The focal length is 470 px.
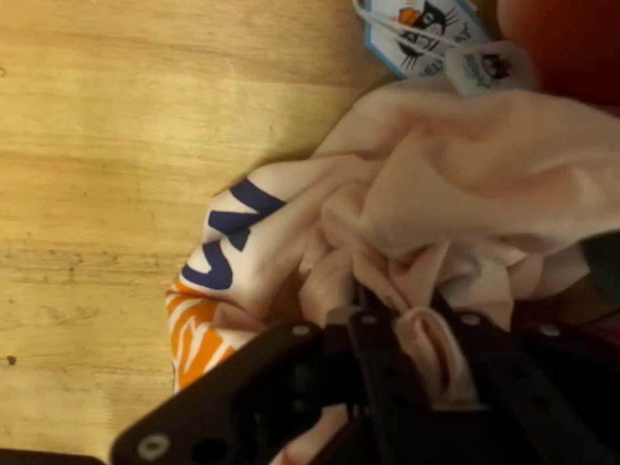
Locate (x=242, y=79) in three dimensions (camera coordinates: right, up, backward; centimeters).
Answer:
(-2.7, 6.0, -18.6)

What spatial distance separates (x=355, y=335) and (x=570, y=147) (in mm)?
79

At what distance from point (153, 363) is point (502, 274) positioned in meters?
0.185

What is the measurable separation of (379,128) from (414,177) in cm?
3.7

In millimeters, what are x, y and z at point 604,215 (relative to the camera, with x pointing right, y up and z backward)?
(78, 5, -126)

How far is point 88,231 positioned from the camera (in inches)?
8.60

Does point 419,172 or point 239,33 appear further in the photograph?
point 239,33

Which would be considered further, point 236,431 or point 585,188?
point 585,188

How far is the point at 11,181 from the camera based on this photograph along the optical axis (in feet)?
0.688

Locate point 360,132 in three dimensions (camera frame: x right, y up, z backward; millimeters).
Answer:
(19, 38, -179)

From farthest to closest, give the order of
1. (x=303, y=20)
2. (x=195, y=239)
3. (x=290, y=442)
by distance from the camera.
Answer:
(x=195, y=239) > (x=303, y=20) > (x=290, y=442)

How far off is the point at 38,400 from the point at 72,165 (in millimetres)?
147

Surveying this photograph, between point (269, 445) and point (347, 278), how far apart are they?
0.063 m

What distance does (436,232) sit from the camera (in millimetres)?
140

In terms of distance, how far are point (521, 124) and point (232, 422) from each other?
114 millimetres

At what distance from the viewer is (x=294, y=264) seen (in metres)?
0.187

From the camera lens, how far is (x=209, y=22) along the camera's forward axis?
17.8 centimetres

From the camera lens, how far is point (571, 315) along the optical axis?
7.11 inches

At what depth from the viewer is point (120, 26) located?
0.591ft

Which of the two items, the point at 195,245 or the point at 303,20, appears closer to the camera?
the point at 303,20

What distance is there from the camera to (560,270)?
174mm

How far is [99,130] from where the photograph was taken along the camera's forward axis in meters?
0.198

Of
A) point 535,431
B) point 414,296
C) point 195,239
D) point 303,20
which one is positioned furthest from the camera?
point 195,239
